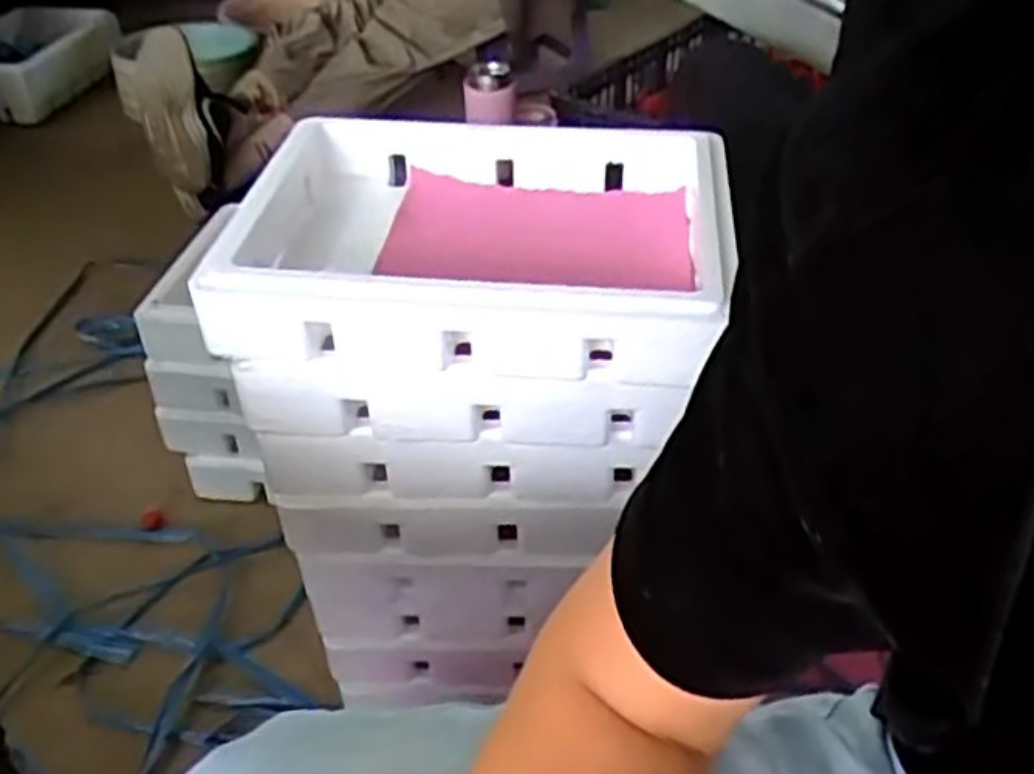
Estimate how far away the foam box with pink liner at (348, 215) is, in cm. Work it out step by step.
Edges: (201, 260), (736, 257)
True size ~ 39.1 cm
Apparent size = sqrt((736 - 201)**2 + (260 - 257)**2) = 535 px
Focal length ~ 950 px
Distance = focal length * true size / apparent size = 950 * 39.1 / 535 = 69.4 cm
